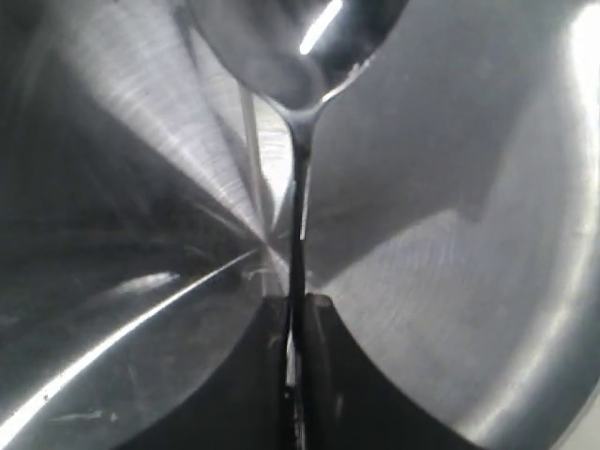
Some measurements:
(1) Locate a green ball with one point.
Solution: This photo doesn't show any green ball.
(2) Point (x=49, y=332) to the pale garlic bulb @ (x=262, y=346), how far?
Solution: There isn't a pale garlic bulb in this view.
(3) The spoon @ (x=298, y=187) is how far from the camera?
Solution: 13.5 centimeters, roughly.
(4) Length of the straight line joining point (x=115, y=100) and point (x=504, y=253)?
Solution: Best guess: 12.8 centimeters.
